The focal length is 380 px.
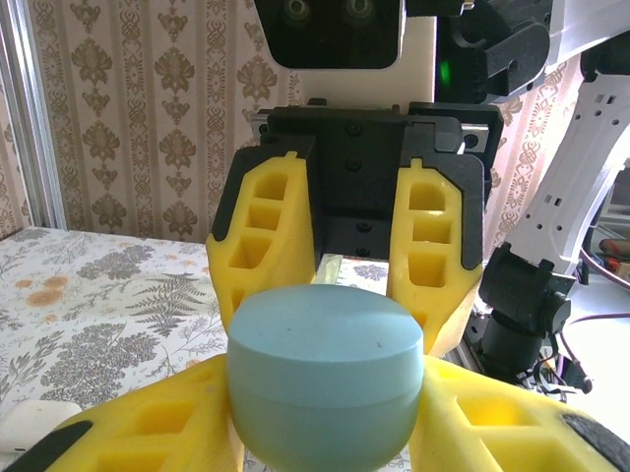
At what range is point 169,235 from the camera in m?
0.767

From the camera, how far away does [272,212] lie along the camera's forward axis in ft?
0.394

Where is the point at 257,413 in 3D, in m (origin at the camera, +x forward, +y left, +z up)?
(0.066, 0.011, -0.031)

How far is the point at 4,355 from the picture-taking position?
1.345ft

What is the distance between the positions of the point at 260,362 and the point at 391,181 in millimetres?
101

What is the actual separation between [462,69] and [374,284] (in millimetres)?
453

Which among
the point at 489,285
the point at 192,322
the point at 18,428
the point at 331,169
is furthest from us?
the point at 192,322

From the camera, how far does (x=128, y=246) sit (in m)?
0.669

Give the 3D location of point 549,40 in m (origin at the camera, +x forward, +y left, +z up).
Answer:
(0.227, -0.139, 0.117)

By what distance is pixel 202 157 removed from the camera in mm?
703

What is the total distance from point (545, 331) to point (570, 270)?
0.071 metres

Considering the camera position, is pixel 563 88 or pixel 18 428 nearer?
pixel 18 428

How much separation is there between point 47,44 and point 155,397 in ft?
2.598

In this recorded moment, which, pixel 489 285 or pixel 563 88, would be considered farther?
pixel 563 88

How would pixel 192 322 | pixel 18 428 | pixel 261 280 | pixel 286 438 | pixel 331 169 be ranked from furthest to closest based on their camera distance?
pixel 192 322
pixel 18 428
pixel 331 169
pixel 261 280
pixel 286 438

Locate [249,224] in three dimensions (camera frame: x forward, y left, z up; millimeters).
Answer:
(120, 22, 4)

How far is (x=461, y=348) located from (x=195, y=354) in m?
0.332

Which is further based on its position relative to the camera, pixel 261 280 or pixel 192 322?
pixel 192 322

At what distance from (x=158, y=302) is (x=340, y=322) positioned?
50.9cm

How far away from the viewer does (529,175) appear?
0.700 metres

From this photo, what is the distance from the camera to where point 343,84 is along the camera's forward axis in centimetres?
14.9

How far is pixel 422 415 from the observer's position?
0.071m

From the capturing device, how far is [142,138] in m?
0.693
